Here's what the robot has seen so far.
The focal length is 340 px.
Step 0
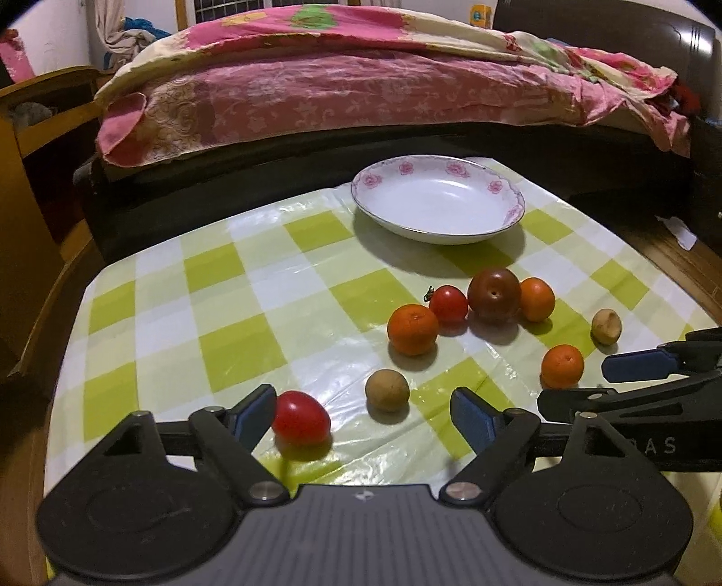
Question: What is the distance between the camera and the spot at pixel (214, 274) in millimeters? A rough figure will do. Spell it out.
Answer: Two hundred ninety-two millimetres

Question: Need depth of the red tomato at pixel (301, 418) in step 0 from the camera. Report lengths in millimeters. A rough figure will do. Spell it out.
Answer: One hundred sixty-nine millimetres

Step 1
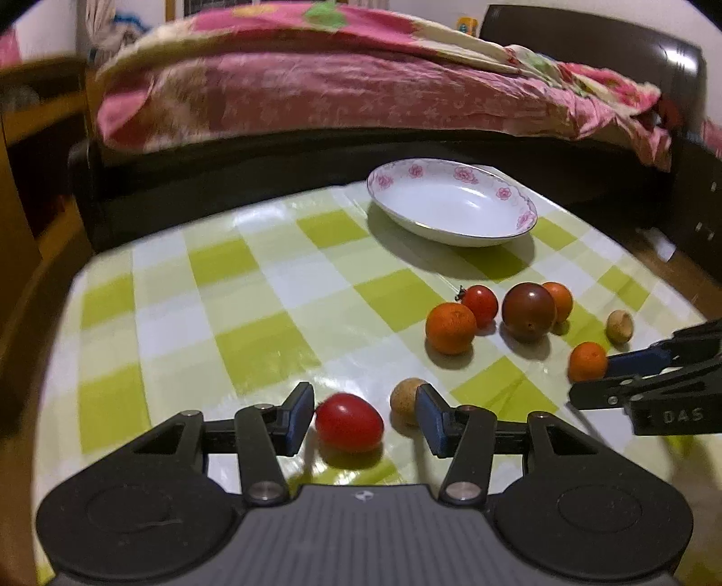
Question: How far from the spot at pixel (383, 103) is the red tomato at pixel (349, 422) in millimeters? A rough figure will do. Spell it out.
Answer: Three hundred seventy-nine millimetres

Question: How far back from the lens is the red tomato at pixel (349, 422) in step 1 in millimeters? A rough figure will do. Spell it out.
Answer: One hundred fifty-four millimetres

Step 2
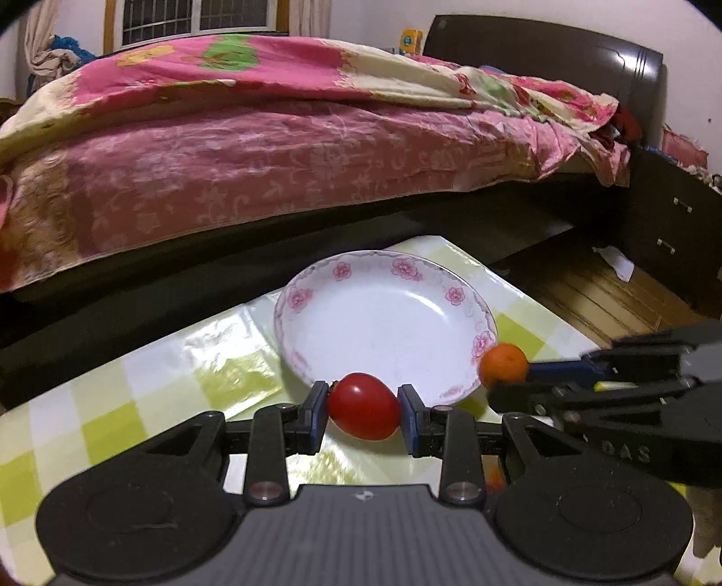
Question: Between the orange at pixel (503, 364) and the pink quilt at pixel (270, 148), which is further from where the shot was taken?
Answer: The pink quilt

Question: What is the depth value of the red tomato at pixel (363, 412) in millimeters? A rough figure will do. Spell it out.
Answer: One hundred thirty-six millimetres

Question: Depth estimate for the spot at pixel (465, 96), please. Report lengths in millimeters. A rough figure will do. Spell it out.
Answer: Four hundred forty-five millimetres

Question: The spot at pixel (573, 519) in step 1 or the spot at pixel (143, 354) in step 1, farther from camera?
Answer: The spot at pixel (143, 354) in step 1

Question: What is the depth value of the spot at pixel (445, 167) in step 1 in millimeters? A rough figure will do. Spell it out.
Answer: Three hundred ninety-three millimetres

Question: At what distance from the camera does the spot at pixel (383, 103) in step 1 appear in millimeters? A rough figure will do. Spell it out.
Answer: Three hundred sixty-two millimetres

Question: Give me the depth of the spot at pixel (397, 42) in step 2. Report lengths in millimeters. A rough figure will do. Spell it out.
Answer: One thousand nine hundred eighty-seven millimetres

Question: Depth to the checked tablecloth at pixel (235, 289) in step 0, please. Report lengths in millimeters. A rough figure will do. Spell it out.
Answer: Two hundred seventy-seven millimetres

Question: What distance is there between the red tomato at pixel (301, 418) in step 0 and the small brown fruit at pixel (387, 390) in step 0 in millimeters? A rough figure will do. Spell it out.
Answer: Fifty-one millimetres

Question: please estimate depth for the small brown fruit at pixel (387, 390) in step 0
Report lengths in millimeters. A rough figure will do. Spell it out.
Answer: One hundred eighty-eight millimetres

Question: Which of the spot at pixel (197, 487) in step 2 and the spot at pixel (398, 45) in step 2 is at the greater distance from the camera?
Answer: The spot at pixel (398, 45) in step 2

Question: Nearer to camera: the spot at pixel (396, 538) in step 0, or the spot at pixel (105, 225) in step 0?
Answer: The spot at pixel (396, 538) in step 0

